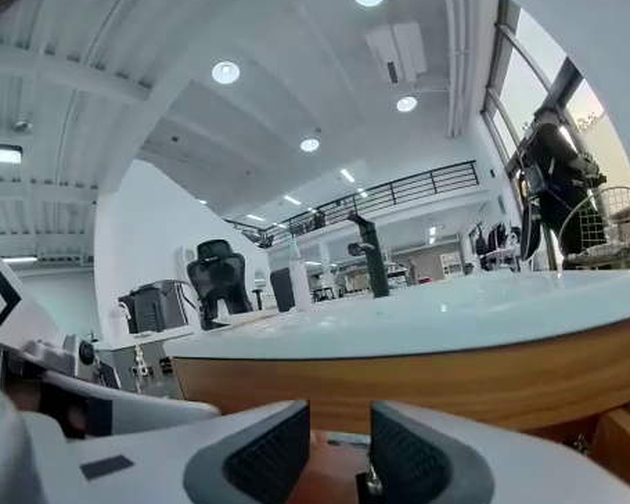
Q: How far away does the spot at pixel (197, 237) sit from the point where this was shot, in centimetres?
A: Roughly 410.3 centimetres.
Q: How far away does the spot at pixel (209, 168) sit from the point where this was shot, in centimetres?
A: Roughly 691.2 centimetres.
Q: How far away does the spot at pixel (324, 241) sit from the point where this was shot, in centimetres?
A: Roughly 673.0 centimetres.
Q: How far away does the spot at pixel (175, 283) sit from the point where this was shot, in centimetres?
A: Roughly 234.4 centimetres.
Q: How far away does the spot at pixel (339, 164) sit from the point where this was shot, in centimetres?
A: Roughly 698.2 centimetres.
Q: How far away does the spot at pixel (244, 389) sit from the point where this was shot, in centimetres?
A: Roughly 18.7 centimetres.
